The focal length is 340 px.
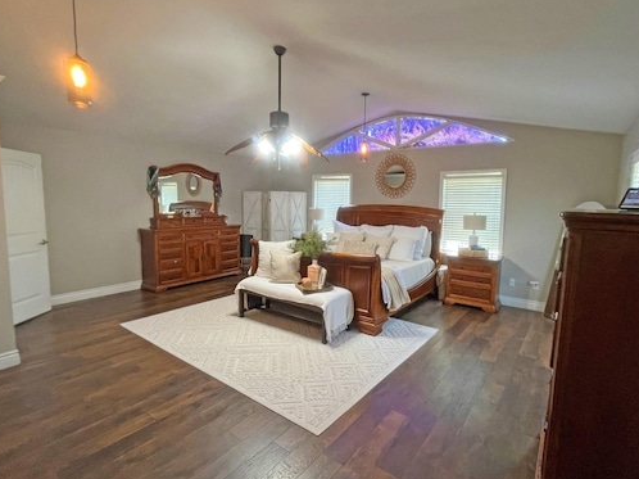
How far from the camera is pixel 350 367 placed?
3044 mm

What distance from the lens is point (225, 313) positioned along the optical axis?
4.46 meters

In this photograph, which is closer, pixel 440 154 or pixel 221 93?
pixel 221 93

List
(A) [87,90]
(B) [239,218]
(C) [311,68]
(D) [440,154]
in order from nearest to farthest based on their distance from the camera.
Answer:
(A) [87,90], (C) [311,68], (D) [440,154], (B) [239,218]

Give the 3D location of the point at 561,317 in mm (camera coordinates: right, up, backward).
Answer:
(957, -310, -1304)

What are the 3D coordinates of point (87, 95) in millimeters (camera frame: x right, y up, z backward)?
(-1438, 894, -2157)

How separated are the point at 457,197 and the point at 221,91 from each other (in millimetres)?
3785

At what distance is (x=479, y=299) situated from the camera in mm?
4689

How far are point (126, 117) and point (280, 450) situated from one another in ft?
15.2

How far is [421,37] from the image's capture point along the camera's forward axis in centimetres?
231

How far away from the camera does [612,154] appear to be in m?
4.07

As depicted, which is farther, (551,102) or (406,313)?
(406,313)

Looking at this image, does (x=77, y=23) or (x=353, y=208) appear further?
(x=353, y=208)

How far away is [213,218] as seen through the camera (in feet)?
20.9

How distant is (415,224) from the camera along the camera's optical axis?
18.0 feet

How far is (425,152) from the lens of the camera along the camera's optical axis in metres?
5.57

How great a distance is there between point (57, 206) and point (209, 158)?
259 centimetres

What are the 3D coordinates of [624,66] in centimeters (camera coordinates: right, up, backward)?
(189, 107, -204)

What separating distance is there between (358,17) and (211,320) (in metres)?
3.54

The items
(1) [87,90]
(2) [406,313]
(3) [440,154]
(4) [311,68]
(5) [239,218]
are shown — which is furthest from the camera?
(5) [239,218]

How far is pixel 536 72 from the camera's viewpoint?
7.93 feet

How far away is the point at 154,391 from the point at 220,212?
4.63 meters

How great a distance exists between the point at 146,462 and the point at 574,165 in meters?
5.44
